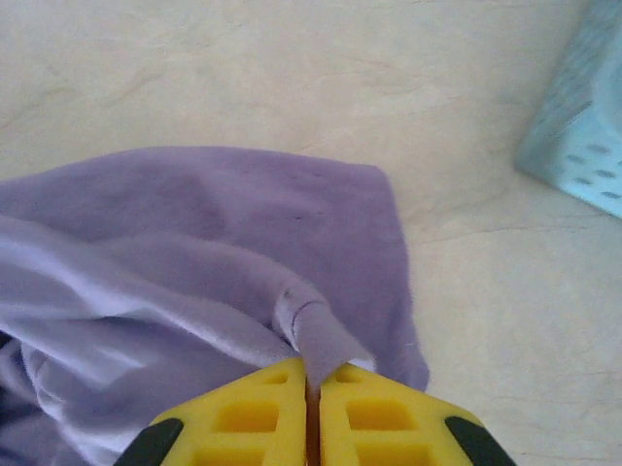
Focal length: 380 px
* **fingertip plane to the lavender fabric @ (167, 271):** 8.4 centimetres
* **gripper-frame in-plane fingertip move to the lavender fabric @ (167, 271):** 6.7 centimetres left, 2.2 centimetres down
